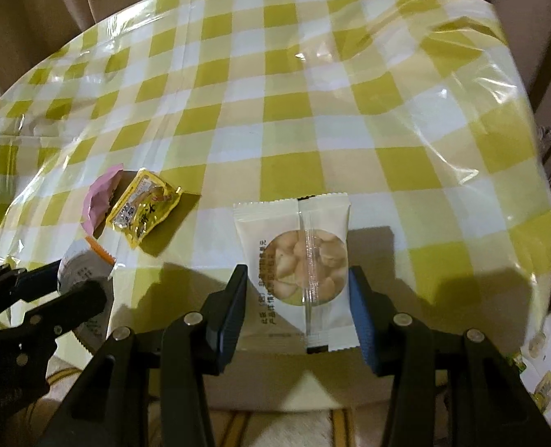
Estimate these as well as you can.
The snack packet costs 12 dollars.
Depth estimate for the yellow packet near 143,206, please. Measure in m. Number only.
0.21
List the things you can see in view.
In view are a cream packet, a yellow wrapped item, a pink wrapped item, a white and orange packet, a checked tablecloth and black gripper fingers.
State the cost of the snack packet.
The snack packet costs 12 dollars.
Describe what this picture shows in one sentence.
A black gripper is positioned around a cream-coloured packet with a picture of nuts on it, on a table covered with a shiny yellow-and-white checked cloth, with a few other small wrapped items to the left.
